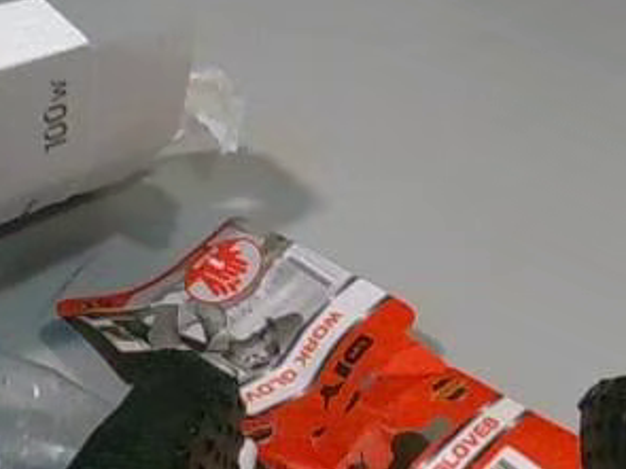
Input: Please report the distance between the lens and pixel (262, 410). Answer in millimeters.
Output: Approx. 213 mm
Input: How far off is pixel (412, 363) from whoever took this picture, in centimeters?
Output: Approx. 21.3 cm
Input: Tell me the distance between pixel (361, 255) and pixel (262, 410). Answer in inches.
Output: Approx. 3.1 in
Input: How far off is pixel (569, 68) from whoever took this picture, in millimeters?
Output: Approx. 389 mm
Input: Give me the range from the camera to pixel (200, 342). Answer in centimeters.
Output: Approx. 23.8 cm
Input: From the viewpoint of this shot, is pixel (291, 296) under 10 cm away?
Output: No
